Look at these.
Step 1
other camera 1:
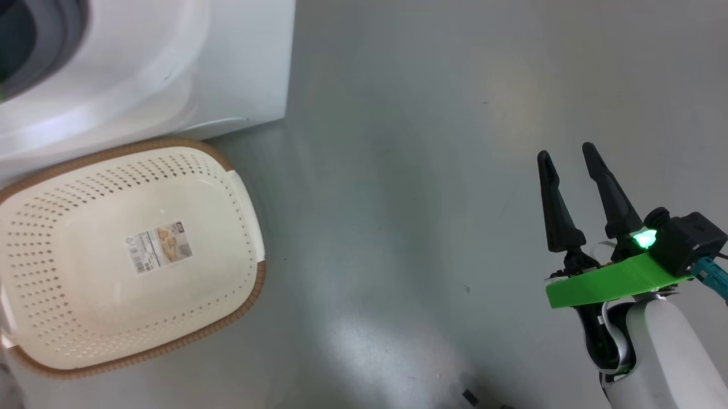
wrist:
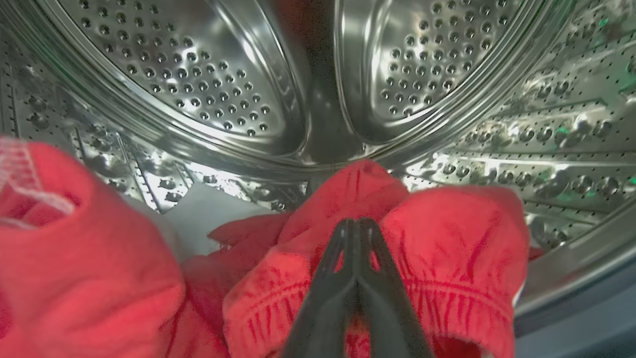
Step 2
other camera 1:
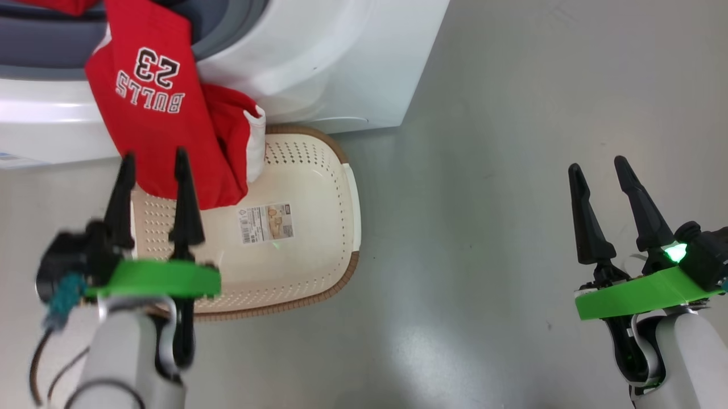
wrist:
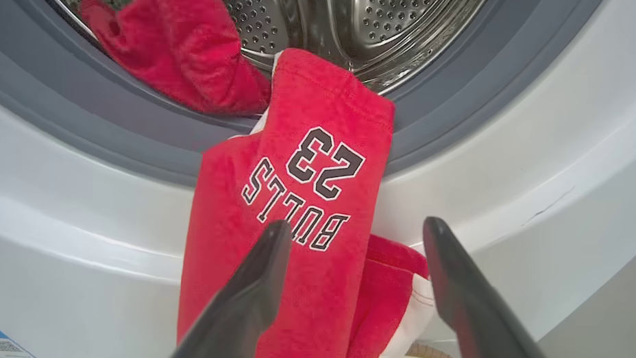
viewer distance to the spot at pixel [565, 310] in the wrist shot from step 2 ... 10.6 inches
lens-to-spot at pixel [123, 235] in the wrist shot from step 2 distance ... 10.8 inches
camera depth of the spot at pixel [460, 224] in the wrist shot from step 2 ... 9.2 inches
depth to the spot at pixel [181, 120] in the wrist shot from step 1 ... 14.5 inches
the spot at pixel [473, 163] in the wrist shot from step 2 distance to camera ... 8.1 inches
